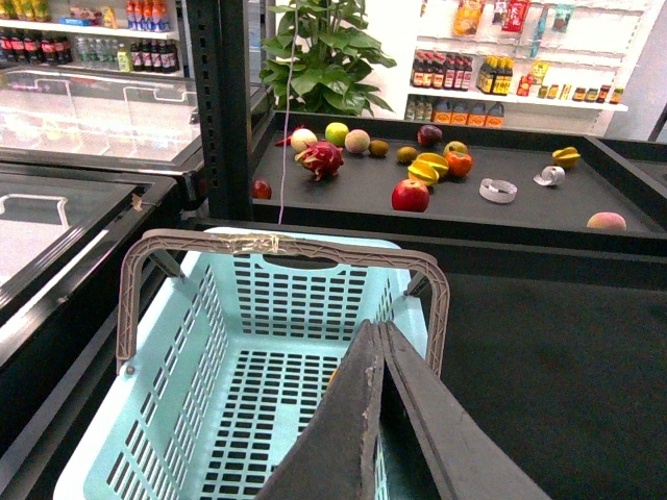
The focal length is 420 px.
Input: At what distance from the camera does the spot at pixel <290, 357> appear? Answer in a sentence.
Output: Its depth is about 658 mm.
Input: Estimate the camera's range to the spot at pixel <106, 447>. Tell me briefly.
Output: Around 327 mm.
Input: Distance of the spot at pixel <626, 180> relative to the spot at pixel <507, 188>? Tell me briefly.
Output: About 431 mm apart.
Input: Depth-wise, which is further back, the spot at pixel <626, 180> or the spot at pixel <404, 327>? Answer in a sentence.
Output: The more distant is the spot at pixel <626, 180>.
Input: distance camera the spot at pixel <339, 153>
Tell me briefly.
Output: 1241 mm or so.
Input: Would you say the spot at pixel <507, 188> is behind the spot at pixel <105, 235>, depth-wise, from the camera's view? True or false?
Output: True.
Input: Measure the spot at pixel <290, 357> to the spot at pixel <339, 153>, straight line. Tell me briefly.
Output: 752 mm or so.
